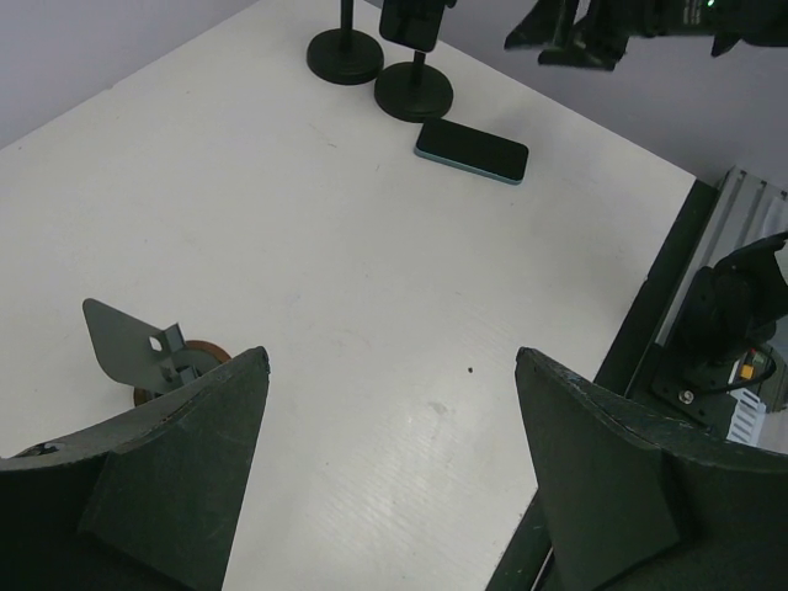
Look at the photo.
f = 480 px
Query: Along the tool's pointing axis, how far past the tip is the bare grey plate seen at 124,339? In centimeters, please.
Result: 11.7 centimeters
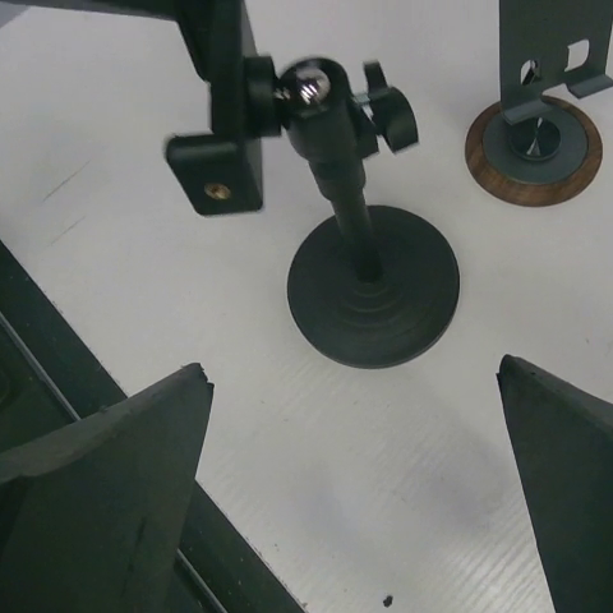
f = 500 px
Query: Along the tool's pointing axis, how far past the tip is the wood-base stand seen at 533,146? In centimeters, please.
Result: 22.1 centimeters
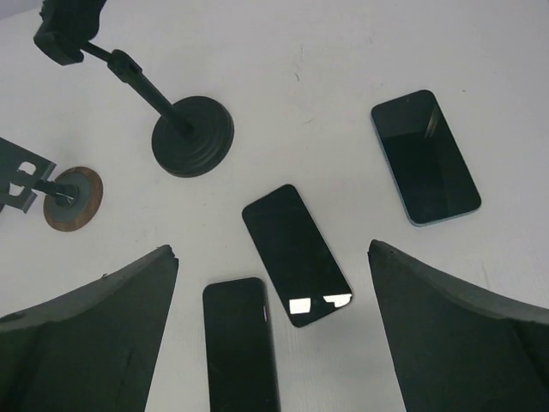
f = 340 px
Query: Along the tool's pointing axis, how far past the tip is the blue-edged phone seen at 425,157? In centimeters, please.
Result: 17.9 centimeters
